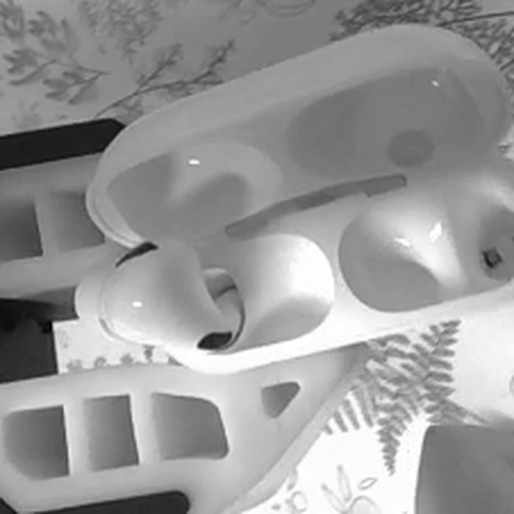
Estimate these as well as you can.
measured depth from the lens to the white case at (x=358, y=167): 122 mm
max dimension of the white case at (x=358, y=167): 62 mm
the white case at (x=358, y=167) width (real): 41 mm
